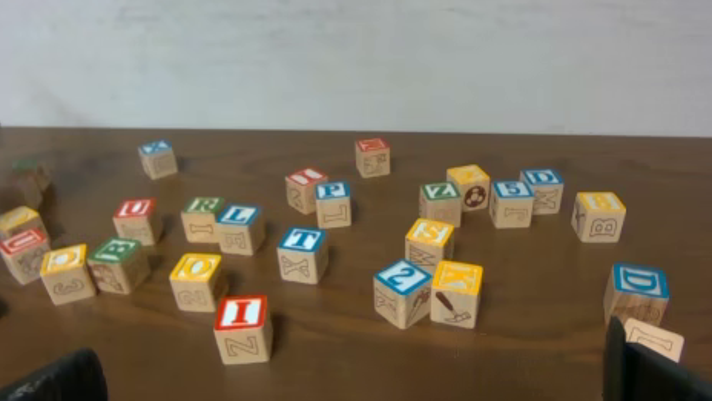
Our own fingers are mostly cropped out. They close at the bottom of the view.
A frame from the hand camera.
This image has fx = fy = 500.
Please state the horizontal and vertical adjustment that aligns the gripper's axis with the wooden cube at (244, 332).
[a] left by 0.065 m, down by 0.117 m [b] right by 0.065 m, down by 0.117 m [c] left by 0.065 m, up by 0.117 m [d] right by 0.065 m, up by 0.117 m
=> a
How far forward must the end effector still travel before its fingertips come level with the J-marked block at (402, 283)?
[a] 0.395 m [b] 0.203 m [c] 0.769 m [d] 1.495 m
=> b
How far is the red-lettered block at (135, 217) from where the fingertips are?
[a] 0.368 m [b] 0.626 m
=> a
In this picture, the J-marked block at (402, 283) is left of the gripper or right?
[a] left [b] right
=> b
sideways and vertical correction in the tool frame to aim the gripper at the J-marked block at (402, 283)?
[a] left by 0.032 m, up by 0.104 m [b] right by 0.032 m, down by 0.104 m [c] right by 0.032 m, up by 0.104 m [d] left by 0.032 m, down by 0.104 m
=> b
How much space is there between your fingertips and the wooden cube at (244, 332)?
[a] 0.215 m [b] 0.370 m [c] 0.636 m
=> a
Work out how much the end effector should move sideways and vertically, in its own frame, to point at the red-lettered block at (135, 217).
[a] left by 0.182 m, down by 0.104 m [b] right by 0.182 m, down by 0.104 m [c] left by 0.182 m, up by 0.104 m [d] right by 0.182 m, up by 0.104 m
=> a
